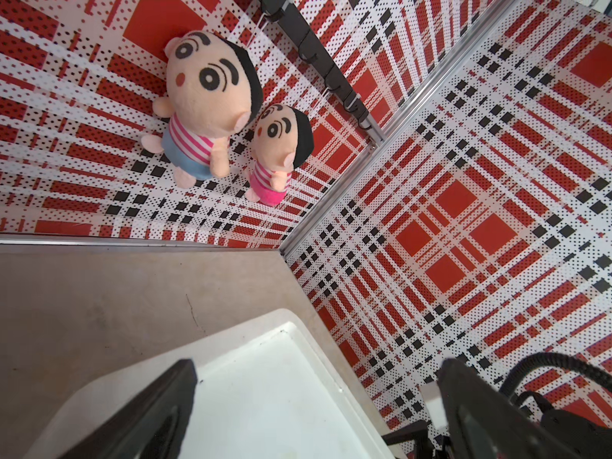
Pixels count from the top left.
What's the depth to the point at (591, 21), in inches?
About 20.8 inches.
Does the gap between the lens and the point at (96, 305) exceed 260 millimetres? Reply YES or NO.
YES.
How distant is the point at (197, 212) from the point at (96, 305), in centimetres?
26.1 centimetres or so.
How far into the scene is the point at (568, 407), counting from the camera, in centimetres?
51.5 centimetres from the camera.
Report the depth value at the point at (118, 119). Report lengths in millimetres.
Roughly 374 millimetres.
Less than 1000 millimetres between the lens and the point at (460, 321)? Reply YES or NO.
YES.
